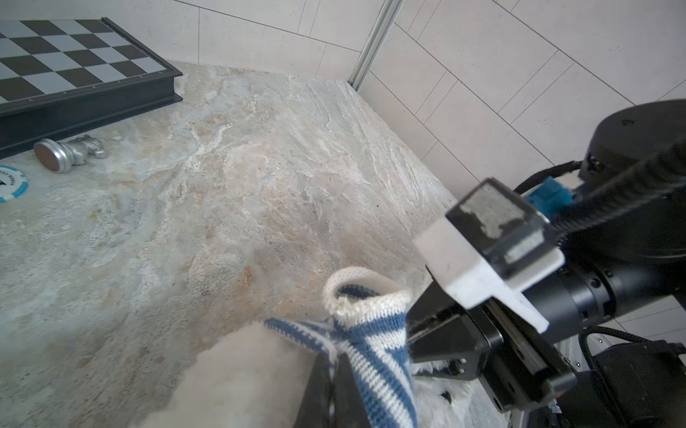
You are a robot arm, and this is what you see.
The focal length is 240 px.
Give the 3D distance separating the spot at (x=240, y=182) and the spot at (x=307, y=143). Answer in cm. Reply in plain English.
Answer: The straight-line distance between the spot at (x=240, y=182) and the spot at (x=307, y=143) is 17.2cm.
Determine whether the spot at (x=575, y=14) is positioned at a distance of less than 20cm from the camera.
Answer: no
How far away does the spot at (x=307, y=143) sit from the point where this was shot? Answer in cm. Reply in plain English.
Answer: The depth of the spot at (x=307, y=143) is 45.1cm.
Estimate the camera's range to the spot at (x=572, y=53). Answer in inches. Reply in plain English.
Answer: In this image, the depth of the spot at (x=572, y=53) is roughly 18.2in.
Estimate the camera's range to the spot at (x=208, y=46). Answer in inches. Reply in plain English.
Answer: Measured from the camera, the spot at (x=208, y=46) is 18.0in away.
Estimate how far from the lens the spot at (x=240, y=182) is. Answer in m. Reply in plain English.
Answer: Seen from the camera, the spot at (x=240, y=182) lies at a depth of 0.327m.
